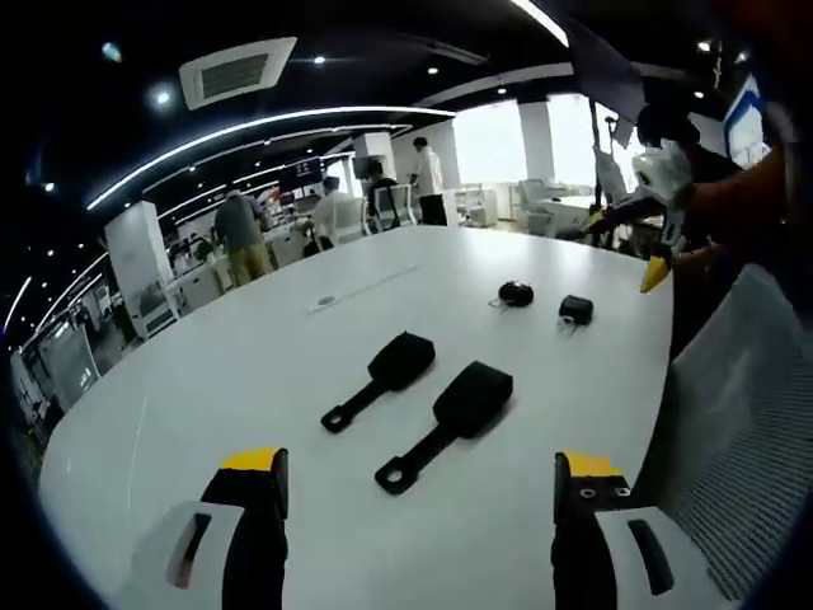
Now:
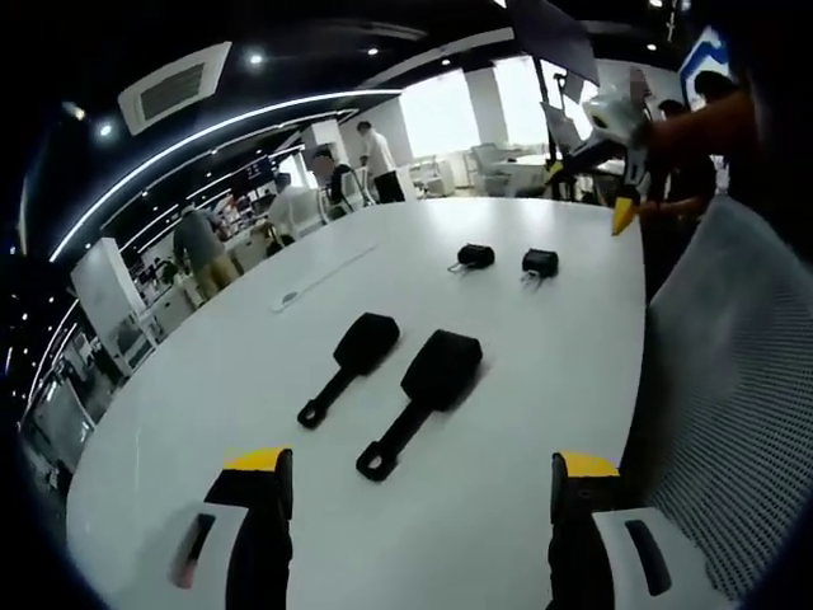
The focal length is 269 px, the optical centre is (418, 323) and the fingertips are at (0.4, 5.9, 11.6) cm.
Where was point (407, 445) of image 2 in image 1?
[428, 464]
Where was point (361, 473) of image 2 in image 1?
[379, 484]
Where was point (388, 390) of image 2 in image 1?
[417, 410]
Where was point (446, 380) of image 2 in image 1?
[475, 409]
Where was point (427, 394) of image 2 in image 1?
[455, 420]
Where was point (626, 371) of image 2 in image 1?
[641, 422]
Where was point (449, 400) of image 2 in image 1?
[475, 429]
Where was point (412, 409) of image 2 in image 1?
[438, 432]
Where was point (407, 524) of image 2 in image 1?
[416, 536]
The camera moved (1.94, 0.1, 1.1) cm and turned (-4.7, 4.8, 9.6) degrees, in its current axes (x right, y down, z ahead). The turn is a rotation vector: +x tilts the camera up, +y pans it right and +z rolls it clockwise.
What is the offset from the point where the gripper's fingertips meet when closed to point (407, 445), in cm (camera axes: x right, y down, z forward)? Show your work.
Same point in image 1: (428, 464)
Lens distortion: too large to triangulate
Depth: about 20.8 cm
Right of the camera: about -1.0 cm
Down from the camera: about 10.2 cm
Offset = (right, down, depth) - fingertips = (-1.0, 10.2, 20.8) - (0.4, 5.9, 11.6) = (-1.4, 4.3, 9.2) cm
Would the fingertips close on that exact spot? no
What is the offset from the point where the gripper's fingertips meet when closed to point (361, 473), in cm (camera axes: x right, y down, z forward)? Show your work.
Same point in image 1: (379, 484)
Lens distortion: too large to triangulate
Depth: about 19.2 cm
Right of the camera: about -4.7 cm
Down from the camera: about 12.2 cm
Offset = (right, down, depth) - fingertips = (-4.7, 12.2, 19.2) - (0.4, 5.9, 11.6) = (-5.1, 6.3, 7.6) cm
Would the fingertips close on that exact spot? no
